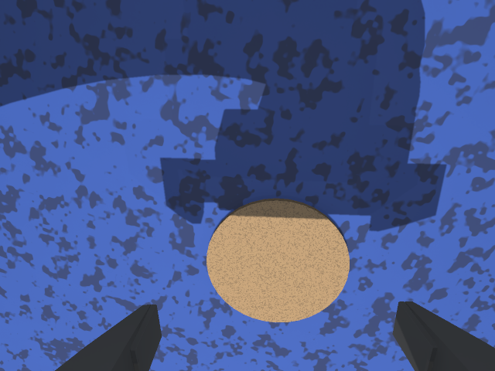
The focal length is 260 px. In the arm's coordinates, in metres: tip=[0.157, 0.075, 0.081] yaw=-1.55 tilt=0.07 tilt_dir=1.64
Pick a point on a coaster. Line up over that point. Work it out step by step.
Coaster: at (278, 260)
Going straight down, the gripper lands at: (274, 248)
Offset right in the picture: about 0.003 m
Offset up in the picture: about -0.009 m
Picture right, in the arm's axes = (cos(yaw), sin(yaw)) = (cos(-1.55), sin(-1.55)) = (0.021, -1.000)
Picture up, in the arm's axes = (-sin(yaw), cos(yaw)) = (1.000, 0.021)
Move = offset right * picture right + offset up * picture up = 0.003 * (0.021, -1.000) + (-0.009) * (1.000, 0.021) = (-0.009, -0.003) m
Target = tip + move = (0.157, 0.075) + (-0.009, -0.003) = (0.148, 0.072) m
Length of the move = sqrt((-0.009)^2 + (-0.003)^2) = 0.009 m
Lined up already (within 0.02 m)? 0.009 < 0.02, so yes
